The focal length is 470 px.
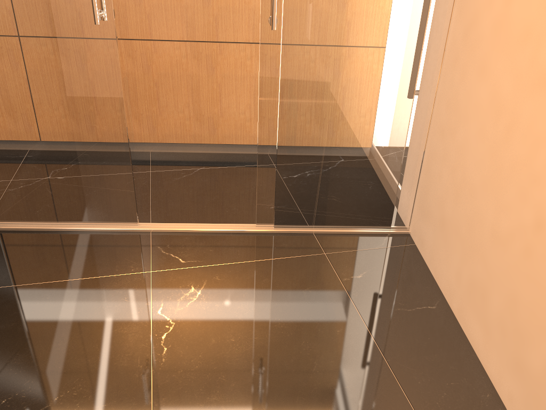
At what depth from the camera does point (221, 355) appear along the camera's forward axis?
2074 millimetres

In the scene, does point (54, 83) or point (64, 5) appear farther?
point (54, 83)

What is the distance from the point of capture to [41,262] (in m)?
2.62

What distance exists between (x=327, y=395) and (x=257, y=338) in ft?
1.39

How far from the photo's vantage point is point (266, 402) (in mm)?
1865

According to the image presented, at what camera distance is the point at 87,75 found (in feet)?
8.25

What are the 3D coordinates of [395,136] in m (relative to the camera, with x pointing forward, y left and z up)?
(2.72, -0.71, 0.39)

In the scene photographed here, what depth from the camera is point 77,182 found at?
2.81m

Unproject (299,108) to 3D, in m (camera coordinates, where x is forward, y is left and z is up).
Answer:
(2.62, -0.15, 0.54)

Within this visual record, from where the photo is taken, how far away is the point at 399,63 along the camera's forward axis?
2.52 m

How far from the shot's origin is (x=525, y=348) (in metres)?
1.76

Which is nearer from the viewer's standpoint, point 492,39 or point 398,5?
point 492,39

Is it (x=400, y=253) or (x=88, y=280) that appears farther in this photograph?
(x=400, y=253)

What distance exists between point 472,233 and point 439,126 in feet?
2.25

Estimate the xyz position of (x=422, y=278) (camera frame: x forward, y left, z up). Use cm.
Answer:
(262, -83, -41)

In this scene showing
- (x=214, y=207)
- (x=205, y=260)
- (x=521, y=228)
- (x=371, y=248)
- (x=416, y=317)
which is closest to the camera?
(x=521, y=228)

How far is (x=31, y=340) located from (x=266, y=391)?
1.08 metres

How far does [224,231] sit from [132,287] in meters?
0.71

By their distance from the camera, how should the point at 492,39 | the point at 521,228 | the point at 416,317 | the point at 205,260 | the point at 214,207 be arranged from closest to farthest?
1. the point at 521,228
2. the point at 492,39
3. the point at 416,317
4. the point at 205,260
5. the point at 214,207

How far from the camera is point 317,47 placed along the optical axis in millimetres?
2466

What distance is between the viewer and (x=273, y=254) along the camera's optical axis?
277 cm

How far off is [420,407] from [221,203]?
1.90 m

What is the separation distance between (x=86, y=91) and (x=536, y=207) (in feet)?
7.29
